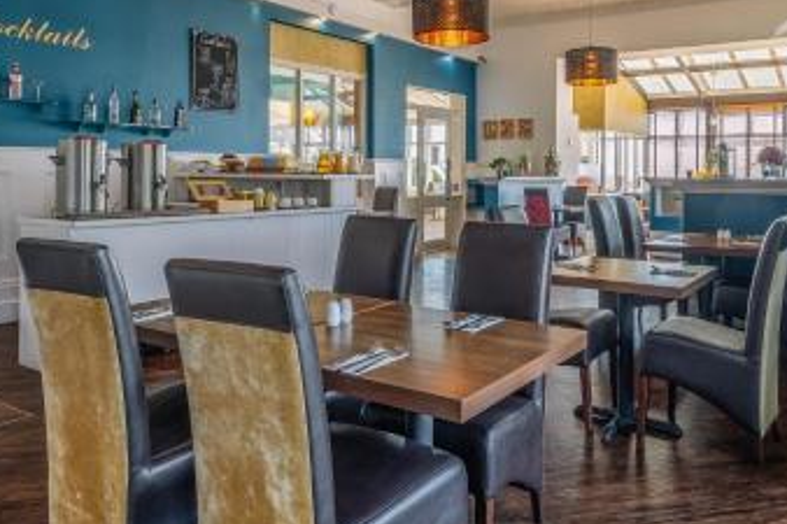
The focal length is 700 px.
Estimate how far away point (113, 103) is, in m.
6.05
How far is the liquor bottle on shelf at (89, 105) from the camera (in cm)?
585.9
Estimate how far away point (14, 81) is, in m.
5.36
